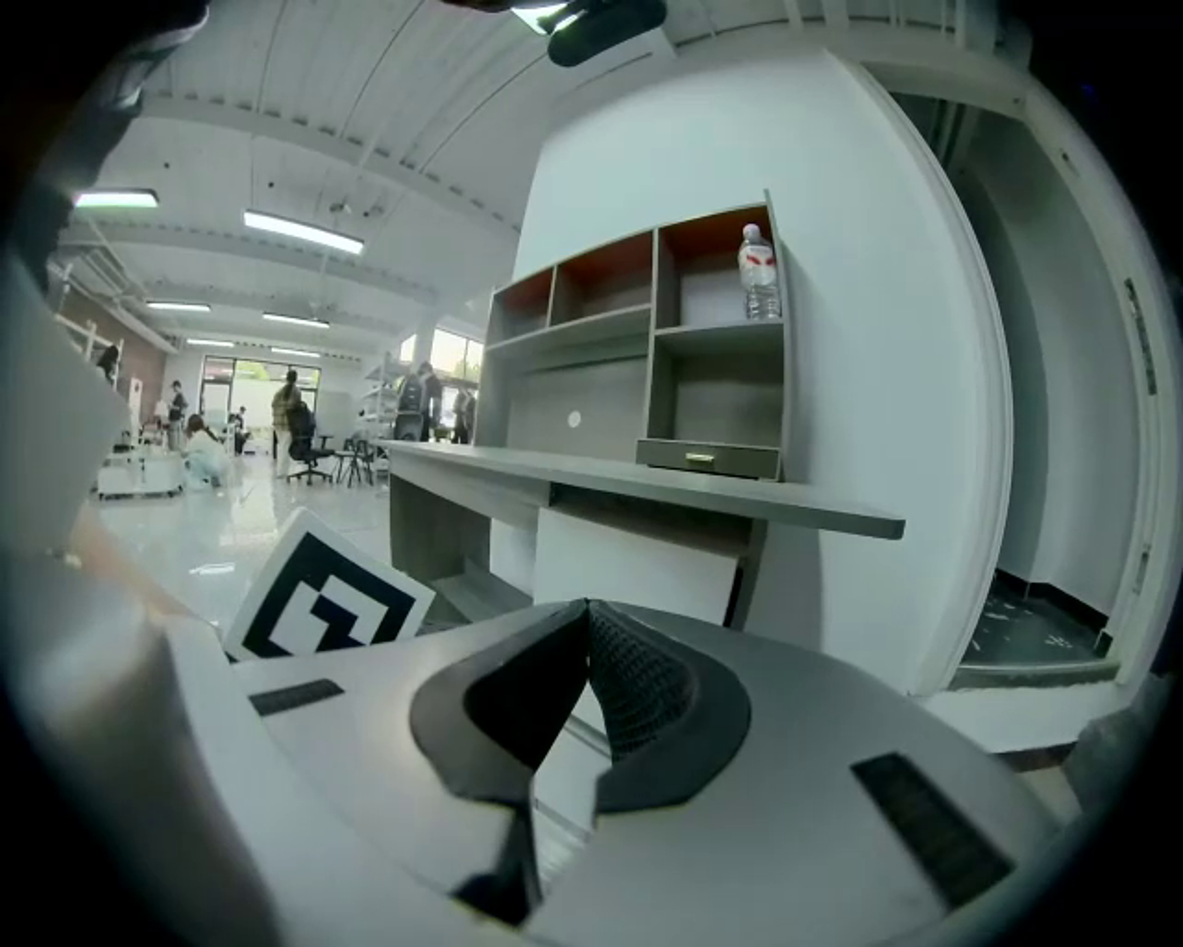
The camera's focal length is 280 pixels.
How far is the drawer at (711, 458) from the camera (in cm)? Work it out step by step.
Physical size ≈ 22.1 cm
Edge pixels: (639, 453), (779, 464)
Apparent size = sqrt((779 - 639)^2 + (464 - 453)^2) = 140 px
Distance from the camera = focal length * physical size / apparent size = 280 * 22.1 / 140 = 44.2 cm
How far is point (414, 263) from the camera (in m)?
2.604
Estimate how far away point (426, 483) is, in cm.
51.3
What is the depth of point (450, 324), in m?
3.461
